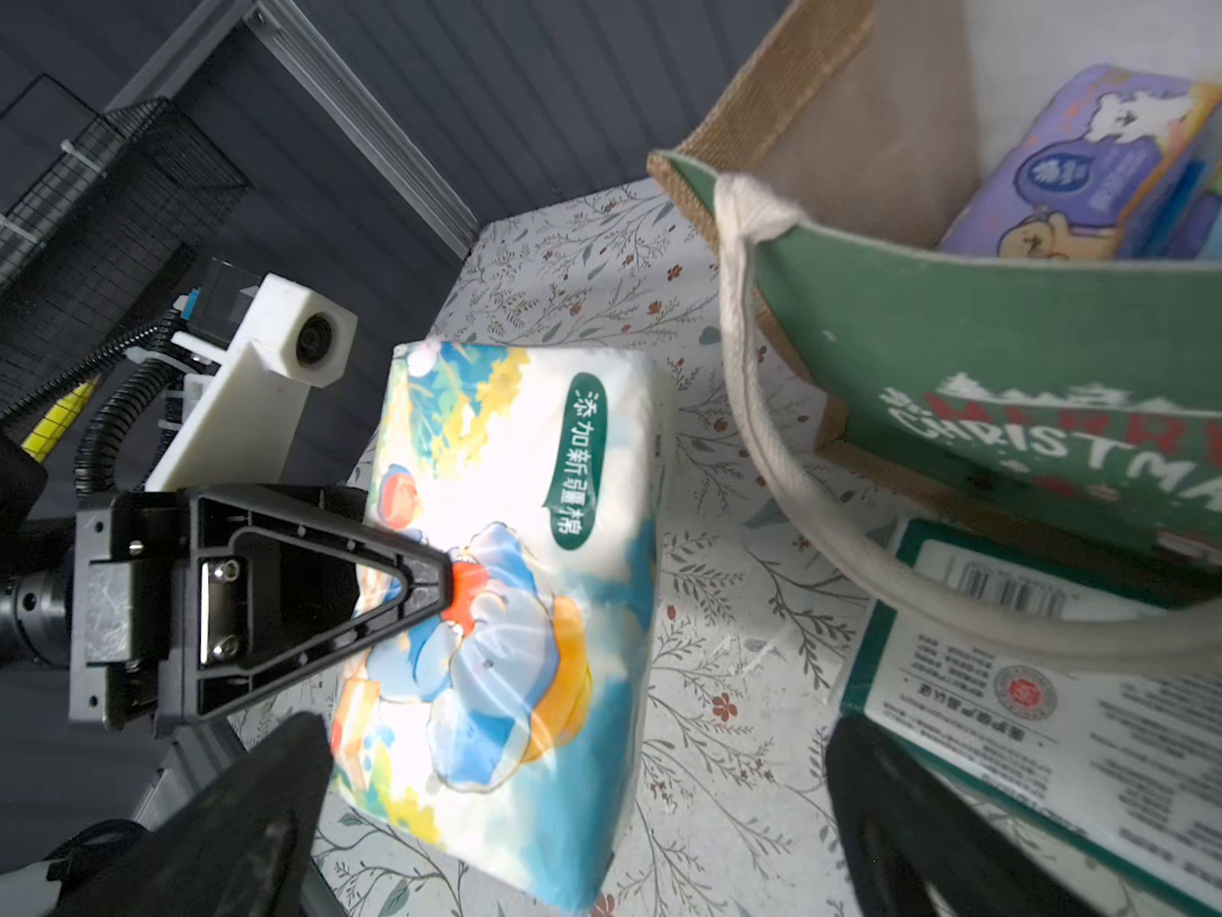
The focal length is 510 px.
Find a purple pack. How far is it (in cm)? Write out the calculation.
Pixel: (1071, 199)
Edge pixels: (1030, 130), (1151, 222)
Apparent size = sqrt((1151 - 1030)^2 + (222 - 130)^2) = 152 px
Actual size ≈ 6.0 cm
Depth = focal length * actual size / apparent size = 510 * 6.0 / 152 = 20.1 cm
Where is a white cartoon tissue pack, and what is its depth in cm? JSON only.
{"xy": [485, 733], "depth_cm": 14.6}
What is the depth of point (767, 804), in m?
0.265
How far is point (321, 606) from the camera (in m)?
0.178
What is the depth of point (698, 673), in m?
0.314
